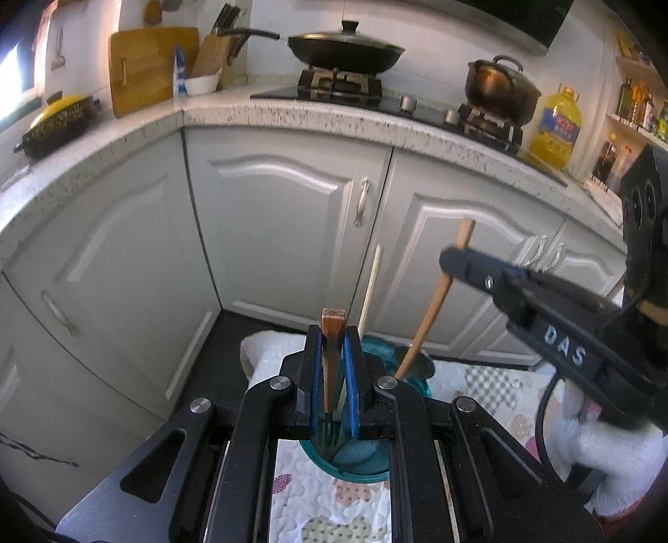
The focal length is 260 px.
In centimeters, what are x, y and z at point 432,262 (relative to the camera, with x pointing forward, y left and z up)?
(57.9, -24.4, 2.7)

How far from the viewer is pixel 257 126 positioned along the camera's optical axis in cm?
42.2

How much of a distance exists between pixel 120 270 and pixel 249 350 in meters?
0.311

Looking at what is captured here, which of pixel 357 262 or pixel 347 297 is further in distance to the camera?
pixel 347 297

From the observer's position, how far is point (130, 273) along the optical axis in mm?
408

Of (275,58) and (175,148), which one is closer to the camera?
(175,148)

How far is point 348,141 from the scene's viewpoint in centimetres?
42.1

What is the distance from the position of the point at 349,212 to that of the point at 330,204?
43 mm

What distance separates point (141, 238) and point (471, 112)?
89.5cm

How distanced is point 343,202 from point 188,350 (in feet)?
2.116

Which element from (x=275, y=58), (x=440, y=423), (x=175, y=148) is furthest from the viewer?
(x=275, y=58)

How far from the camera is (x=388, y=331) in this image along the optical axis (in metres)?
0.807

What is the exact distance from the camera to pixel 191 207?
1.910 ft

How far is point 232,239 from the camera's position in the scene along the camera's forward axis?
0.649m

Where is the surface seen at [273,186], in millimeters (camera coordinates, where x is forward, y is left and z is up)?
(519, 122, 185)

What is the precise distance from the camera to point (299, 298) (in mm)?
768

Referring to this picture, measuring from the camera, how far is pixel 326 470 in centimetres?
15.2

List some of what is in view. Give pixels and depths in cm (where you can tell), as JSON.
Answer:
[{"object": "copper-coloured pot", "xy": [501, 86], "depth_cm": 40.6}, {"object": "lidded black wok", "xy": [347, 50]}, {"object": "wooden-handled fork", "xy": [332, 376]}, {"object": "wooden chopping board", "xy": [150, 67]}, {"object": "teal glass cup", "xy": [355, 464]}, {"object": "yellow oil bottle", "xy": [557, 125]}]
